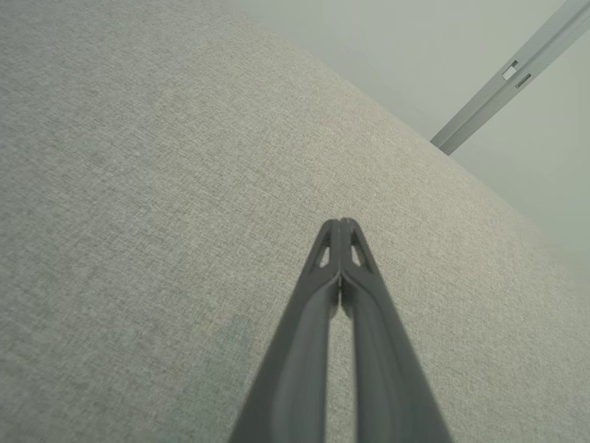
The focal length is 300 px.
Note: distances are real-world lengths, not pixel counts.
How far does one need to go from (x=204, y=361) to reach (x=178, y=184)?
0.095m

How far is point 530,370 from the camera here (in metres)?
0.215

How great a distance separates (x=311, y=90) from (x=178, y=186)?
19.8 centimetres

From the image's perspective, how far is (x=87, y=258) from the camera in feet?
0.471

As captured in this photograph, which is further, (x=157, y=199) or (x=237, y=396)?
(x=157, y=199)

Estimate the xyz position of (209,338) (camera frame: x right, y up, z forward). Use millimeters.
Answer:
(-39, -54, 146)

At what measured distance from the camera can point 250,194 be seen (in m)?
0.196

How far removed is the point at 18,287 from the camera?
129 mm

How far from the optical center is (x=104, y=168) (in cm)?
16.7

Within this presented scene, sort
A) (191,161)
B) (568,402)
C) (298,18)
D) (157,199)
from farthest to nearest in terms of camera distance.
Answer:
(298,18) → (568,402) → (191,161) → (157,199)

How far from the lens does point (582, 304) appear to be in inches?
12.78

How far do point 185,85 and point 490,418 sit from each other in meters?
0.312

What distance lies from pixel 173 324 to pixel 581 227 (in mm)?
1030

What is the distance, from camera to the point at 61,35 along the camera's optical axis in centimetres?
20.8

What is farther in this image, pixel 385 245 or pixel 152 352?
pixel 385 245

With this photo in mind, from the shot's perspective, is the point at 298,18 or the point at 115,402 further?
the point at 298,18

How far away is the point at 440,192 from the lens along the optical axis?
0.311 meters

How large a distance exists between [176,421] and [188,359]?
0.078 ft

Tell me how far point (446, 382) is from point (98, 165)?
0.783ft

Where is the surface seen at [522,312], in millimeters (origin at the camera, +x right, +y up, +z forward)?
(207, -84, 250)

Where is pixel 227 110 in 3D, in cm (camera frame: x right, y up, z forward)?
(-5.0, 8.4, 23.1)

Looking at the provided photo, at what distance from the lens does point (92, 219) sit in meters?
0.152

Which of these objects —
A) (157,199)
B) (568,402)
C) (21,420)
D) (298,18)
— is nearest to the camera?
(21,420)
